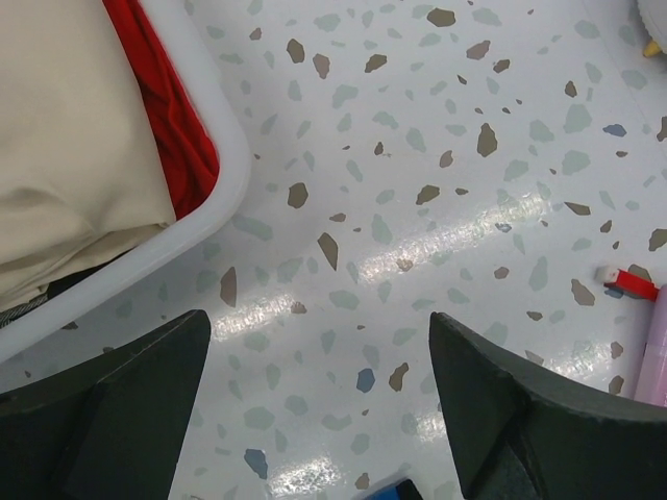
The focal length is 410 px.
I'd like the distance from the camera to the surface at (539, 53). 29.7 centimetres.
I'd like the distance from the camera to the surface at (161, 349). 10.7 centimetres.
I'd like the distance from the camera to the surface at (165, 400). 11.0 centimetres.
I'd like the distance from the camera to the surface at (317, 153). 29.3 centimetres.
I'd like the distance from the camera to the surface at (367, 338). 27.4 centimetres.
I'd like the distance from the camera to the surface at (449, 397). 12.3 centimetres.
